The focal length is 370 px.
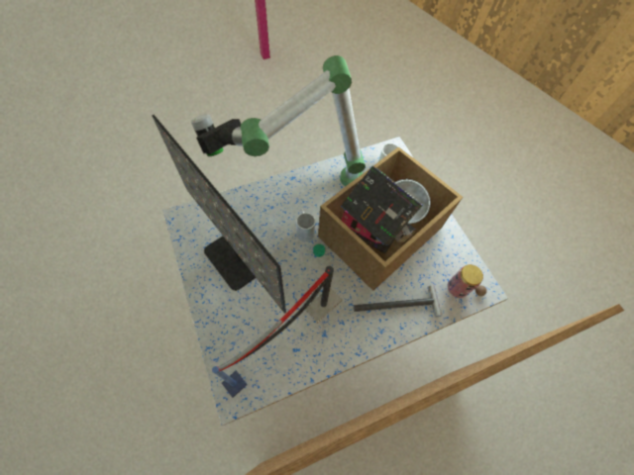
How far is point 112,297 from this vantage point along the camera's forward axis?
2166mm

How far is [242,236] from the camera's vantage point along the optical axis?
100.9cm

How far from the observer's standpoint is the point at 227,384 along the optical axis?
3.862 ft

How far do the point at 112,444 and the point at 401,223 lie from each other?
5.809 feet

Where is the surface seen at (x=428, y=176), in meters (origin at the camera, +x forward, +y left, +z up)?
(1.349, -0.403, 0.220)

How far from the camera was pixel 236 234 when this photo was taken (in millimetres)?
1069

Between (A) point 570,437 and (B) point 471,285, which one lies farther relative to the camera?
(A) point 570,437

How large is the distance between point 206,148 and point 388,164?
67.2 cm

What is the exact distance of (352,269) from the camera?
138.6cm

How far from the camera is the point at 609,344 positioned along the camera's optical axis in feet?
7.035

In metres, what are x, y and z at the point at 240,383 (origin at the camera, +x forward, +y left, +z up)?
(1.180, 0.243, -0.462)

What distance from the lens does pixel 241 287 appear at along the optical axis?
1.334 meters

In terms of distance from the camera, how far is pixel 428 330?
129.7 centimetres

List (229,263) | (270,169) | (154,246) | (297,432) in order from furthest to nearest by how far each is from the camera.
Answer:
(270,169) > (154,246) > (297,432) > (229,263)

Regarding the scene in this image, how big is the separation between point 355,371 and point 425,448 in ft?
1.627

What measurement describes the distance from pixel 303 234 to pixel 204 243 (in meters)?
0.381

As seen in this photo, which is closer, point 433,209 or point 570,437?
point 433,209
